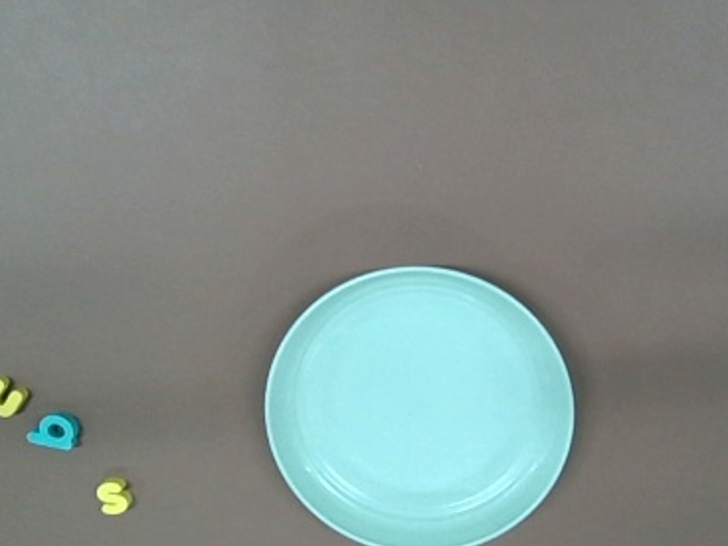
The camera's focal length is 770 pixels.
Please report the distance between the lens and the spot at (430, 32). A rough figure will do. approximately 46 centimeters
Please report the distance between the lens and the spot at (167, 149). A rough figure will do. approximately 50 centimeters
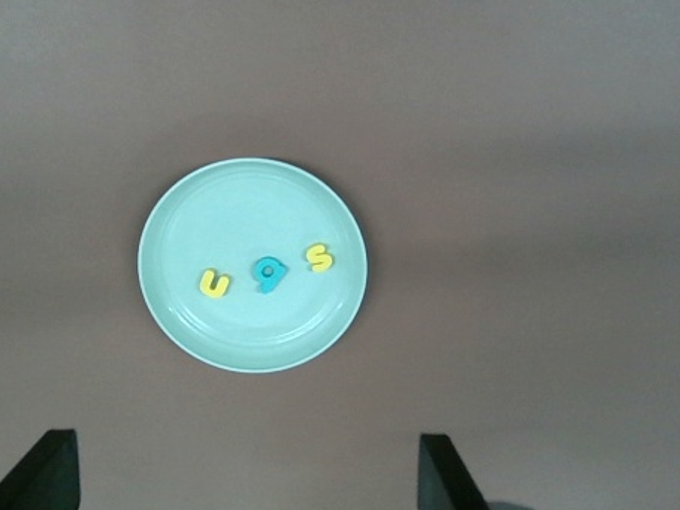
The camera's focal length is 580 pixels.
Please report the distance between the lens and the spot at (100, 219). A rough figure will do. approximately 50 centimeters
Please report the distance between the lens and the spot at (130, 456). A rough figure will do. approximately 58 centimeters
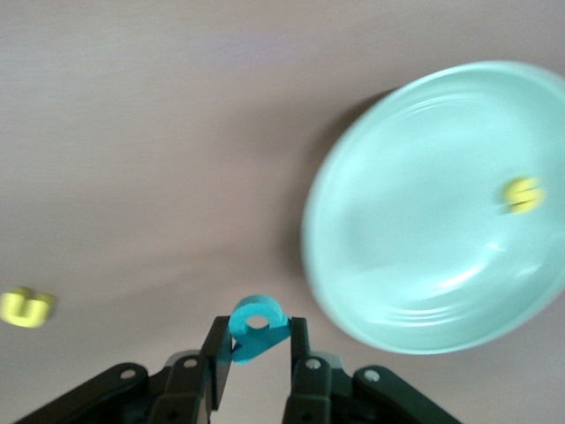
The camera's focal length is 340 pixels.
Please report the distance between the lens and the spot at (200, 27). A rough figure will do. approximately 19 centimeters
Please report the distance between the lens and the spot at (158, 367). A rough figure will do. approximately 26 centimeters
